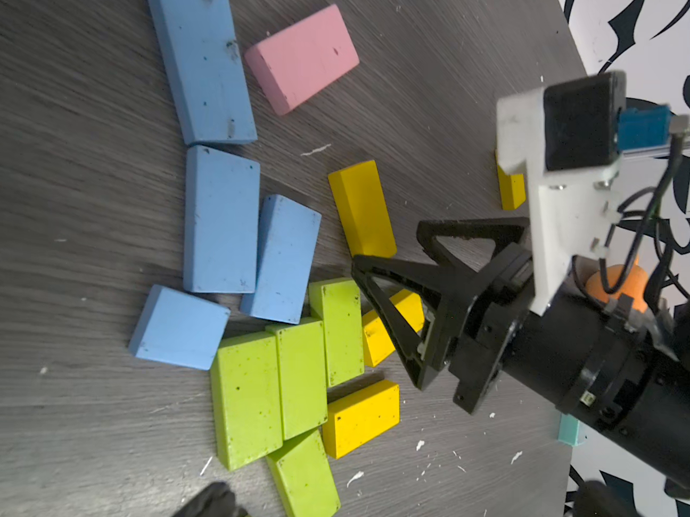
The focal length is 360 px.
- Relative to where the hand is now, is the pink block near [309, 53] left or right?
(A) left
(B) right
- A
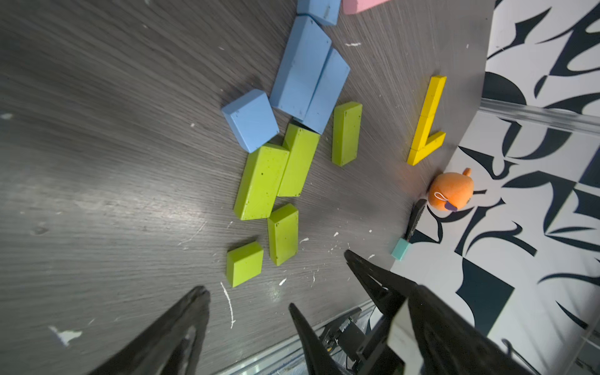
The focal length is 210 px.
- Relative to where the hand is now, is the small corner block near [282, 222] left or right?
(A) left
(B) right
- A
